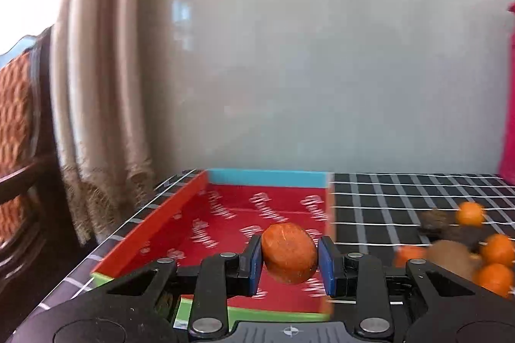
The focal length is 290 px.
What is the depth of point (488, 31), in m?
0.45
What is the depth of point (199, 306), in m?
0.07
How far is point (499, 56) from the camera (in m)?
0.46
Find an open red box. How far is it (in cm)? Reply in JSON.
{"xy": [230, 216], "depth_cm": 37.6}
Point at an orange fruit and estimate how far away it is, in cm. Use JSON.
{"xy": [290, 253], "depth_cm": 12.6}
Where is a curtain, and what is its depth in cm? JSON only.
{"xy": [100, 82], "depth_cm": 46.2}
